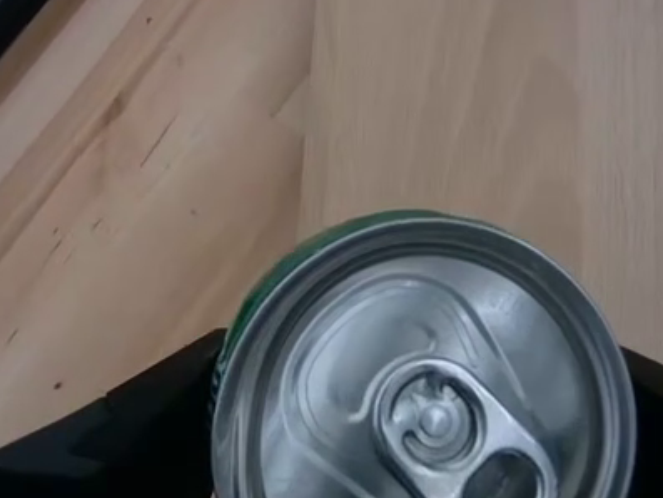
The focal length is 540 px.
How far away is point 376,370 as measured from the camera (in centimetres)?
6.6

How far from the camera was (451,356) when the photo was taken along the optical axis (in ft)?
0.216

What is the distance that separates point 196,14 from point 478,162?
6.00 inches

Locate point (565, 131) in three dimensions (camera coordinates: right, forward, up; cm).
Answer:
(8.7, 19.9, 4.4)

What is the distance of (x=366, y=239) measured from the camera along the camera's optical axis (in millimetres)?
70

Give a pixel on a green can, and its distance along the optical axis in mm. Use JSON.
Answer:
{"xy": [423, 395], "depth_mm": 64}

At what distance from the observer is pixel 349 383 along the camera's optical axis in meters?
0.067

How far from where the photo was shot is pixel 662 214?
7.52 inches

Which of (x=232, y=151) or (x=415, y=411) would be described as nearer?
(x=415, y=411)

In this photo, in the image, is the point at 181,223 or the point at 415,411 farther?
the point at 181,223

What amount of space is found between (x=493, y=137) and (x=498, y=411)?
157 millimetres

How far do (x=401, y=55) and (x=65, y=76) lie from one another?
0.522 feet

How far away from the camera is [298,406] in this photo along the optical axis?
0.066m

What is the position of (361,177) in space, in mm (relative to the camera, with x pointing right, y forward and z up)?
(11, 202, 26)

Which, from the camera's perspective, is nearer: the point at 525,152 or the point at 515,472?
the point at 515,472

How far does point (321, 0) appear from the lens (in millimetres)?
210

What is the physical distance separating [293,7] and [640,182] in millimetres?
169

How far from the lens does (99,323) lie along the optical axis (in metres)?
0.237
